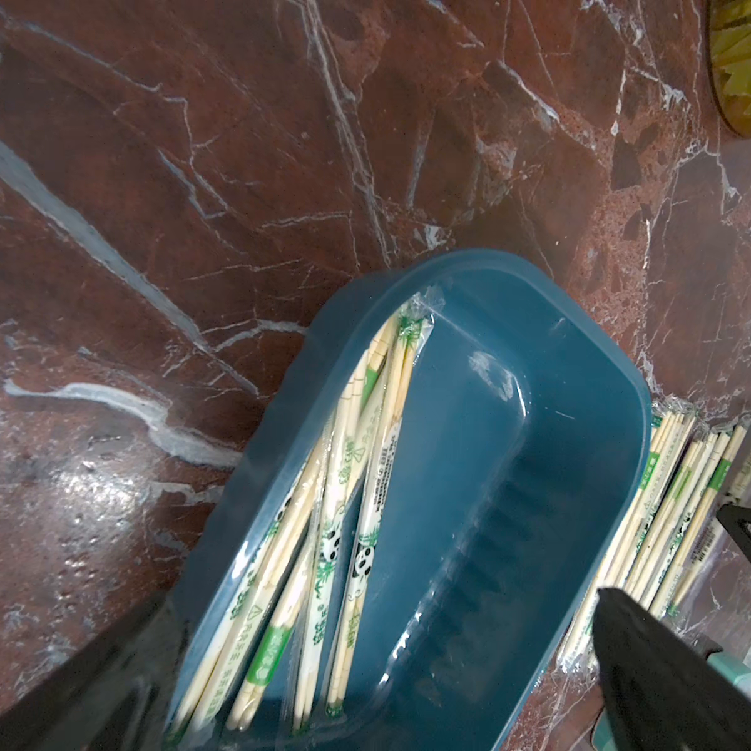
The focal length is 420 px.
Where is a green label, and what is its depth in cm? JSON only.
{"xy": [262, 668], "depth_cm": 18.9}
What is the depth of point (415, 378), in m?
0.20
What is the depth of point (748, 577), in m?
0.50
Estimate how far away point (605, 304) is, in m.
0.25
